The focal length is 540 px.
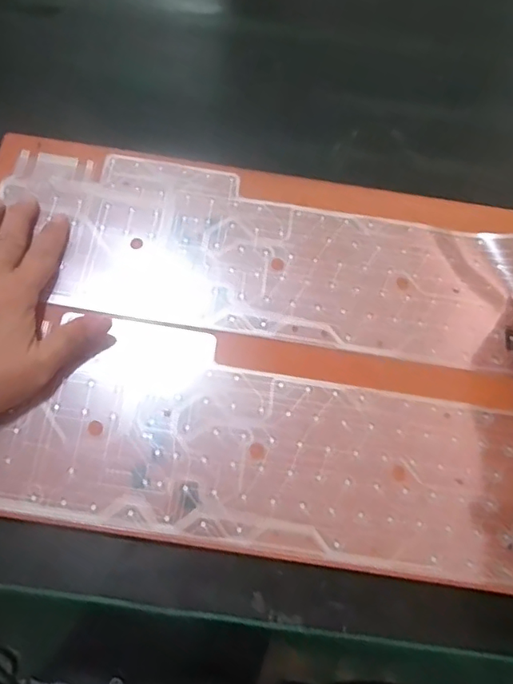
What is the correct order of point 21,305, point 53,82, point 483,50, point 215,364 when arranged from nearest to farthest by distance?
point 21,305, point 215,364, point 53,82, point 483,50

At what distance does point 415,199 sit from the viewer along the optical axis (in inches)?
16.78

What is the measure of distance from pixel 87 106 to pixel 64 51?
0.169 feet

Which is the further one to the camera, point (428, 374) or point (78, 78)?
point (78, 78)

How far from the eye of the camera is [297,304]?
0.391 meters

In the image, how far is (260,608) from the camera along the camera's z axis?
34.1 centimetres

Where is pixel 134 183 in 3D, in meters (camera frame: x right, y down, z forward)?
(-0.095, -0.123, 0.404)

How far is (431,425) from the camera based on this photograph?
37.9cm

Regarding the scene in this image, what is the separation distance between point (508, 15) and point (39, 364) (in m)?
2.736

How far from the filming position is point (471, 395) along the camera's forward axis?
390mm

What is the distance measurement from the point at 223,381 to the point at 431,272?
178 millimetres

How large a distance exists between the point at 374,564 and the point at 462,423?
11.1 centimetres

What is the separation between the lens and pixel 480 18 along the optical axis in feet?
7.777

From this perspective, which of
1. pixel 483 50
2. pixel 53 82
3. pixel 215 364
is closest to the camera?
pixel 215 364

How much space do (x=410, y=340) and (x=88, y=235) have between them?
248 mm

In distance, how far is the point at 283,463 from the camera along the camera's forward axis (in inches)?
14.09

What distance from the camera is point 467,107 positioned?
2.511m

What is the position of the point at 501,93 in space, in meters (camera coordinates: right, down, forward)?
(1.097, -1.118, 2.423)

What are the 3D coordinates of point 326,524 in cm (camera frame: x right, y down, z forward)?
(4.3, 11.4, 35.1)

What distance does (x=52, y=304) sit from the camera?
1.221ft

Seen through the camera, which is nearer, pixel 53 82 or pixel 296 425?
pixel 296 425

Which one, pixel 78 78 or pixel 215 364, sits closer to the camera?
pixel 215 364

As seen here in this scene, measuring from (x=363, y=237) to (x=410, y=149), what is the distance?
0.103 meters
